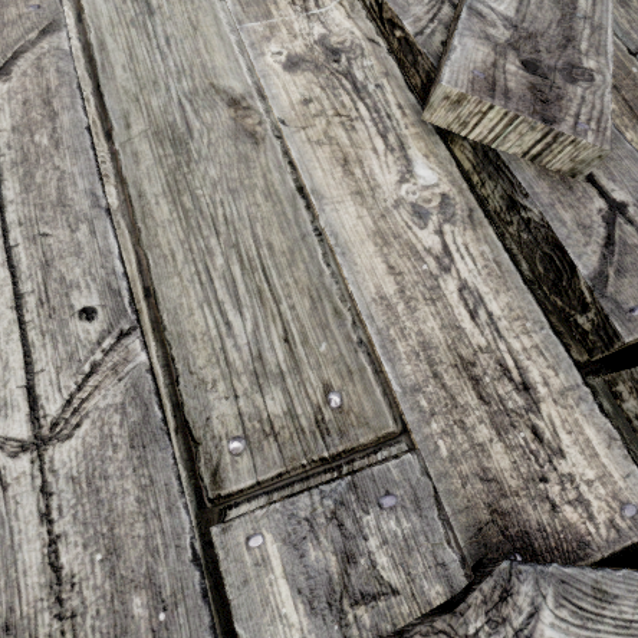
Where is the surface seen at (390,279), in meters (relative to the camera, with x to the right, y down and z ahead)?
(0.21, -0.13, 1.45)

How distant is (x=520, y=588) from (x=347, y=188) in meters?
1.17

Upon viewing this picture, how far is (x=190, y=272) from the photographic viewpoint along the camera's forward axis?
1335 mm

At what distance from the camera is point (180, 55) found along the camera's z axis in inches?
62.5

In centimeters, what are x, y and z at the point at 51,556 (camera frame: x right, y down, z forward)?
(-59, 51, 101)

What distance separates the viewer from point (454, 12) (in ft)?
5.96

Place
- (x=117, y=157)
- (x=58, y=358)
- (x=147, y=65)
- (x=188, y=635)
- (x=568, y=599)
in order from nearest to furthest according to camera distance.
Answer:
(x=188, y=635)
(x=58, y=358)
(x=568, y=599)
(x=117, y=157)
(x=147, y=65)

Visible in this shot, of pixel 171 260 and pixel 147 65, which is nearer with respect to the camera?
pixel 171 260

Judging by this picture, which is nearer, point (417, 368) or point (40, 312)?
point (40, 312)

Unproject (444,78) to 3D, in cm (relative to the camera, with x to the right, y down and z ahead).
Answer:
(40, -77, 143)

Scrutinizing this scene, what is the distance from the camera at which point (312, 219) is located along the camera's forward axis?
149 cm

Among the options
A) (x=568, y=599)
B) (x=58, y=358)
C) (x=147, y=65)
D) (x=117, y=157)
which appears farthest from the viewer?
(x=147, y=65)

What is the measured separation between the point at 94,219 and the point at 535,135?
139 centimetres

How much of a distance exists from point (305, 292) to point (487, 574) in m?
0.83

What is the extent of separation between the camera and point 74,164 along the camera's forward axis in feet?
4.31

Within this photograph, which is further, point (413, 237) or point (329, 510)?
point (413, 237)

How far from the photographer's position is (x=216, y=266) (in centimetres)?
136

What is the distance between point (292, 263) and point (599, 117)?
43.1 inches

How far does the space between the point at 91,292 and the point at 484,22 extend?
1623mm

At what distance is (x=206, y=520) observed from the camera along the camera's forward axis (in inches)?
45.3

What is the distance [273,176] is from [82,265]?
67 cm

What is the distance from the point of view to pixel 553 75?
5.09 ft

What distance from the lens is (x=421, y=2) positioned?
180cm
